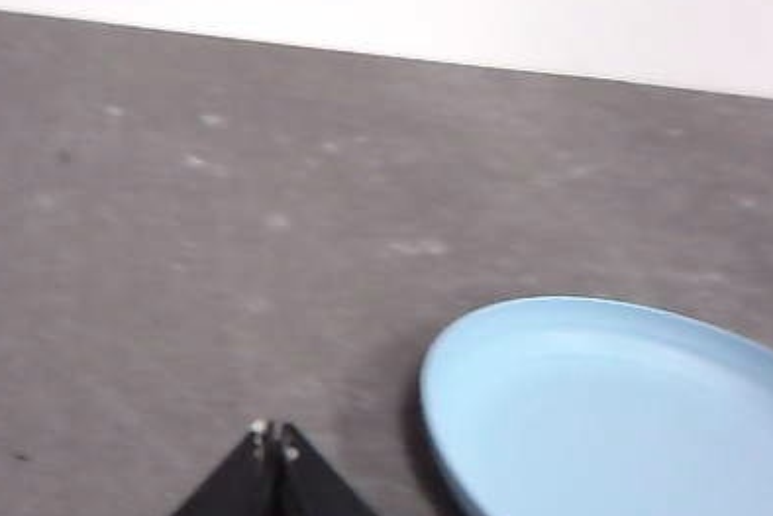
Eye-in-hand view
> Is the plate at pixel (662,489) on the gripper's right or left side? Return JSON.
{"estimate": "right"}
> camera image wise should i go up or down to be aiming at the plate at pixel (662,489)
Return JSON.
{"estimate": "down"}
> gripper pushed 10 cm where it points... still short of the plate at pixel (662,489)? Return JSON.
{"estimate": true}
